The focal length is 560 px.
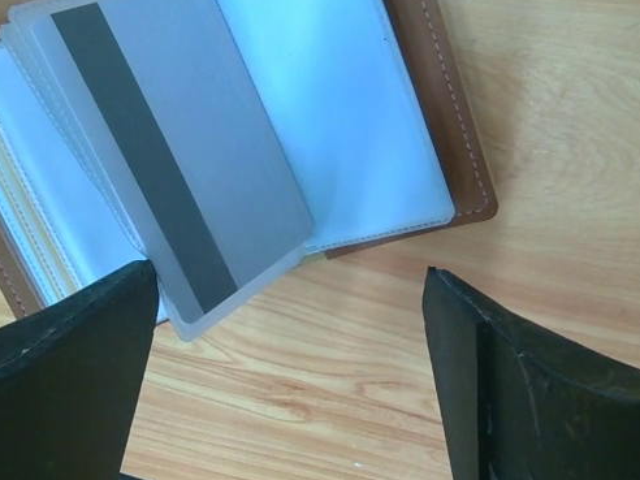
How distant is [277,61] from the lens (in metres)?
0.161

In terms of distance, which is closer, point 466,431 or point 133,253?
point 466,431

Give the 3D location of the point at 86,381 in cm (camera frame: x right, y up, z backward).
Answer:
(-4.3, -2.6, -10.4)

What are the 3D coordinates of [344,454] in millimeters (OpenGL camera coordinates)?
(9, -82, -218)

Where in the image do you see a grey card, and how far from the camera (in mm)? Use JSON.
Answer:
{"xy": [212, 128], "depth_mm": 155}

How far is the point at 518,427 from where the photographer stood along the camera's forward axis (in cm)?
8.4

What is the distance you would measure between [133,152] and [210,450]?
14.0cm

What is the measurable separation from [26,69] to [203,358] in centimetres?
12.1

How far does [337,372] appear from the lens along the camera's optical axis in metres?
0.205

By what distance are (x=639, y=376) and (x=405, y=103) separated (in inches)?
4.00

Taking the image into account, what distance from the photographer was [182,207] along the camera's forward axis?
0.487ft

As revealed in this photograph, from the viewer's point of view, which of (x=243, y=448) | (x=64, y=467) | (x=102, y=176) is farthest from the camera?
(x=243, y=448)

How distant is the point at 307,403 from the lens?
8.37 inches

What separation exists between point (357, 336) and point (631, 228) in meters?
0.093

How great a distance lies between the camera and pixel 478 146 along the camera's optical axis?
0.541 ft

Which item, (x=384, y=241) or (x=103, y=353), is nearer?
(x=103, y=353)

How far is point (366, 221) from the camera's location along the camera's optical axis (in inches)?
6.76

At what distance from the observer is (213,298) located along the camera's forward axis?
0.153 meters
